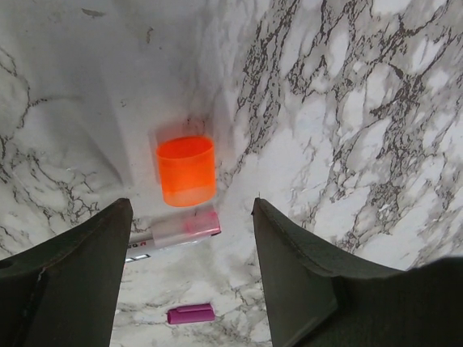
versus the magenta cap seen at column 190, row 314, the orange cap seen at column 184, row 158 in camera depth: closer
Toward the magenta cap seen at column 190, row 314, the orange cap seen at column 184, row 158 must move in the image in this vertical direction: down.
